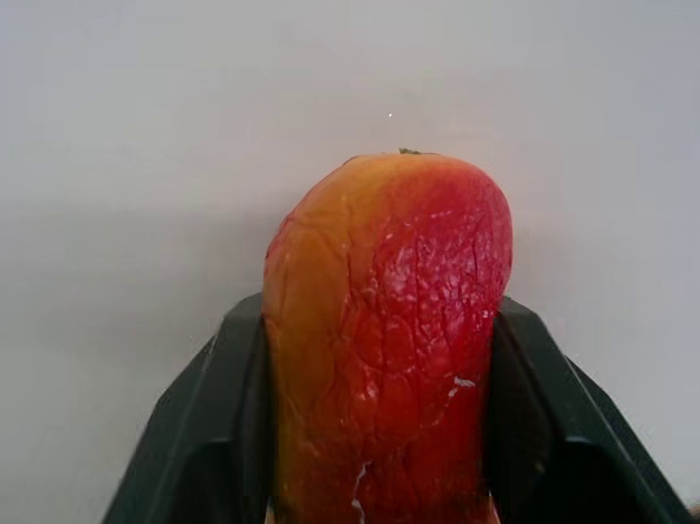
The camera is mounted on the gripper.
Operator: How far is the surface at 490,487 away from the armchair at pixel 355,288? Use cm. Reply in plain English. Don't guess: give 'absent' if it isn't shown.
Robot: absent
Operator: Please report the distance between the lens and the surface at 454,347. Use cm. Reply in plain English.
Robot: The camera's distance to the surface at 454,347 comes out to 6.7 centimeters.
